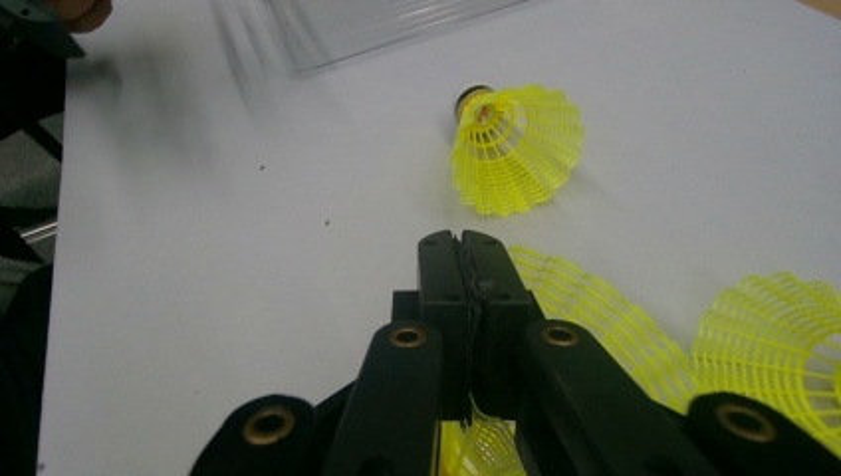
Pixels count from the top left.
Input: Give your best guess for how wide the shuttlecock seen at column 520, row 131 is. (Unit: centimetres)
Output: The physical width of the shuttlecock seen at column 520, row 131 comes out to 6.1 cm.
Input: Give me the range from the camera to the shuttlecock seen at column 520, row 131. (Unit: centimetres)
Output: Looking through the camera, the shuttlecock seen at column 520, row 131 is about 23.2 cm away.
